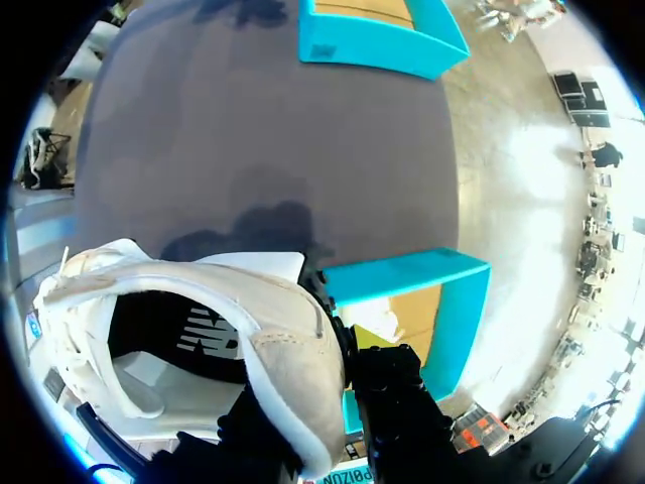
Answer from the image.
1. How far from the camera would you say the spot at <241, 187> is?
About 32.4 cm
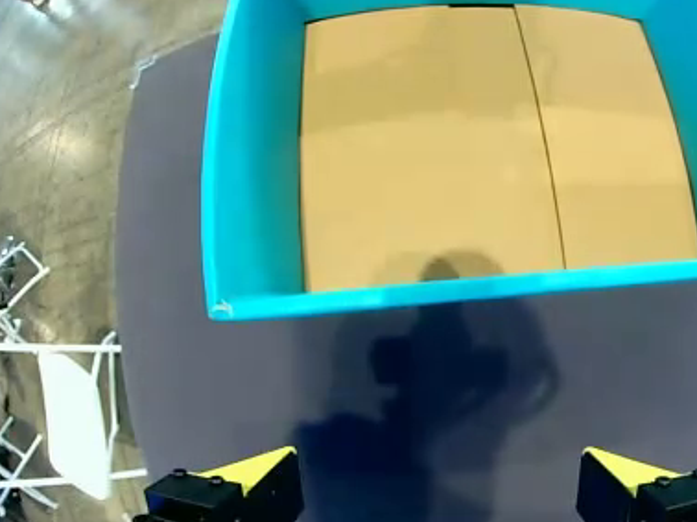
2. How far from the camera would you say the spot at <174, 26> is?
About 145.6 cm
